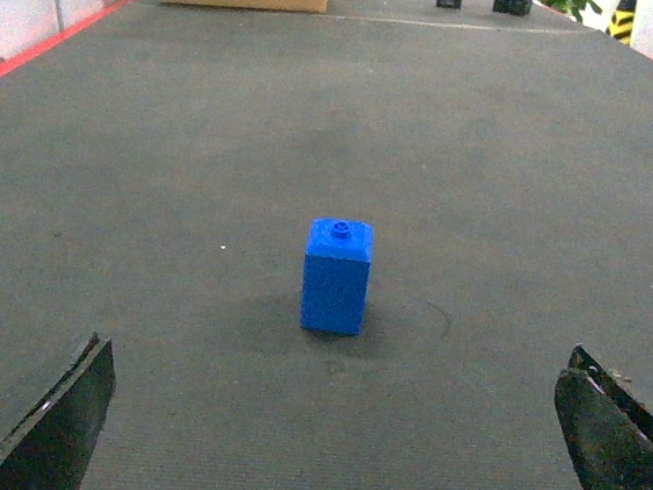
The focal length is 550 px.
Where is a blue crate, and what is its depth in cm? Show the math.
Position in the image: (336, 267)
Edges: (330, 331), (342, 220)
Apparent size = sqrt((342 - 330)^2 + (331 - 220)^2) = 112 px
Physical size: about 8.1 cm
Depth = focal length * physical size / apparent size = 550 * 8.1 / 112 = 39.8 cm
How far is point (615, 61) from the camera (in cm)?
115.7
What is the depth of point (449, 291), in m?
0.445
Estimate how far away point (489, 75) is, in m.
1.024
